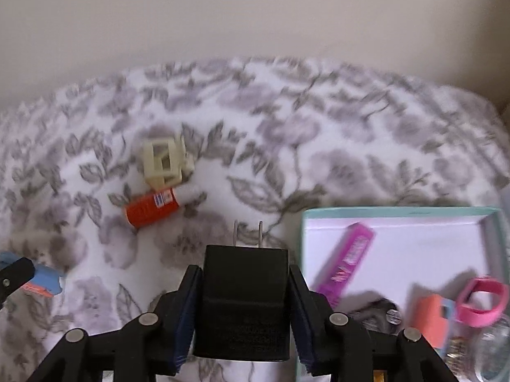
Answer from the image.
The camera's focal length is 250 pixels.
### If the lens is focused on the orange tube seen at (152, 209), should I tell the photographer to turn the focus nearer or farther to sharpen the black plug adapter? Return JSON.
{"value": "nearer"}

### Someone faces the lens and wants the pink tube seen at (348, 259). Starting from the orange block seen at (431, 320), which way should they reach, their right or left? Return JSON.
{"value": "right"}

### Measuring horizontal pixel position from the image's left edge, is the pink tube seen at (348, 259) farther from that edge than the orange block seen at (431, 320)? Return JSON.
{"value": "no"}

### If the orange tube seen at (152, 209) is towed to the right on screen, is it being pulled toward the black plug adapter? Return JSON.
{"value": "yes"}

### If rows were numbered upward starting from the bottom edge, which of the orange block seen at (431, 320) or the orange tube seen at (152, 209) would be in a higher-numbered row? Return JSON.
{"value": "the orange tube"}

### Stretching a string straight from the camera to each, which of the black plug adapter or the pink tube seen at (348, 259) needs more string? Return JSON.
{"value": "the pink tube"}

